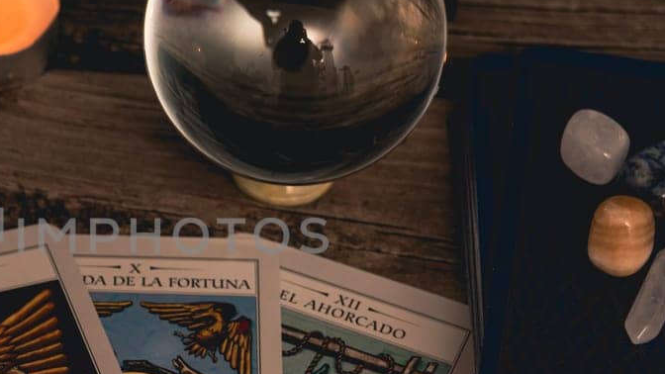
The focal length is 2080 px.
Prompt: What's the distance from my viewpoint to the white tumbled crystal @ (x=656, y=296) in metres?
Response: 0.561 m

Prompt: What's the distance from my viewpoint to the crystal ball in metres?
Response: 0.547 m

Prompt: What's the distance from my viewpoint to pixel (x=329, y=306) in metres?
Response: 0.587 m

